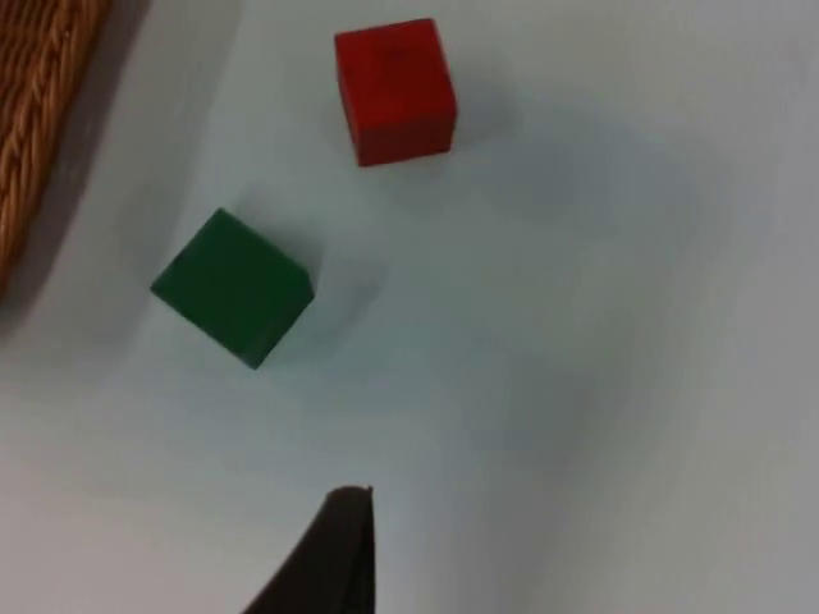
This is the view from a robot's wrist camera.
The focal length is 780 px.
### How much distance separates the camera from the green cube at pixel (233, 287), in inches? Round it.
Roughly 14 inches from the viewpoint.

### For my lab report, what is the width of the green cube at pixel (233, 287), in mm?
Best guess: 62 millimetres.

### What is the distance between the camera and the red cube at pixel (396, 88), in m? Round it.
0.37 metres, roughly.

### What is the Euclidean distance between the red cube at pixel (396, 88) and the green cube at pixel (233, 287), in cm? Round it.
12 centimetres

